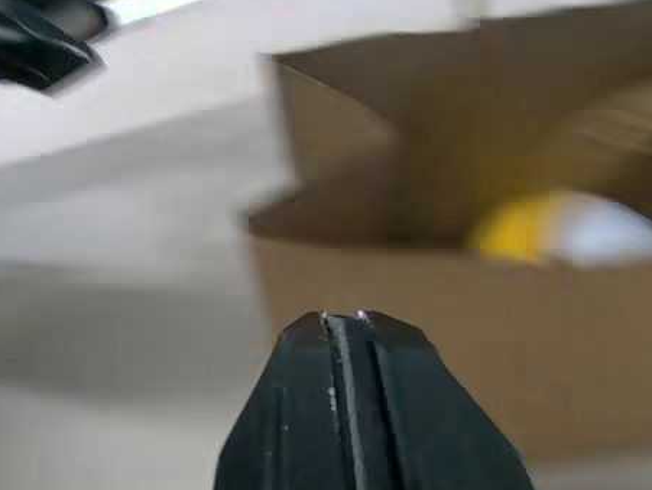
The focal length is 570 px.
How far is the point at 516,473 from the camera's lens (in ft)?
0.195

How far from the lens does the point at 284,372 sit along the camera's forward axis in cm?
6.7

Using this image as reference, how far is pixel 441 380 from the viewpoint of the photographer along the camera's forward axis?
6.7cm

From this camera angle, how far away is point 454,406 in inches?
2.52

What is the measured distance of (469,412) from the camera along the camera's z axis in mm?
64

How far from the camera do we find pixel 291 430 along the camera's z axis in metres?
0.060

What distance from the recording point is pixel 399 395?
0.064m

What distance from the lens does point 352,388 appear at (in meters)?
0.066

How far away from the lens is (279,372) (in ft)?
0.222
